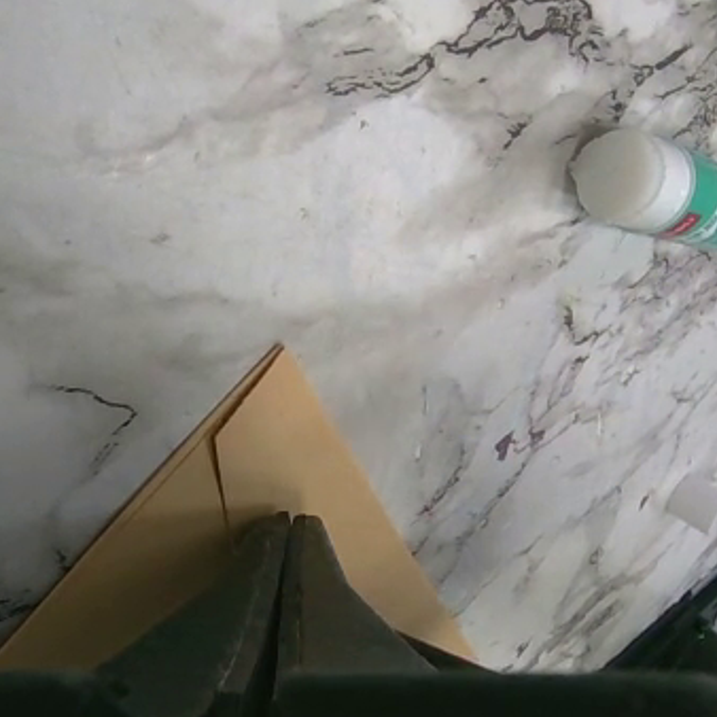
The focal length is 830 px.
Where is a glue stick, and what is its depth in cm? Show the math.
Position in the image: (645, 185)
Edge pixels: (656, 237), (685, 150)
Apparent size = √((685 - 656)² + (237 - 150)²) = 92 px
Real size ≈ 1.7 cm
Distance from the camera = focal length · real size / apparent size = 830 · 1.7 / 92 = 15.3 cm
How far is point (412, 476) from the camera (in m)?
0.183
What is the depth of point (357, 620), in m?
0.094
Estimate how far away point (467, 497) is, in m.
0.209
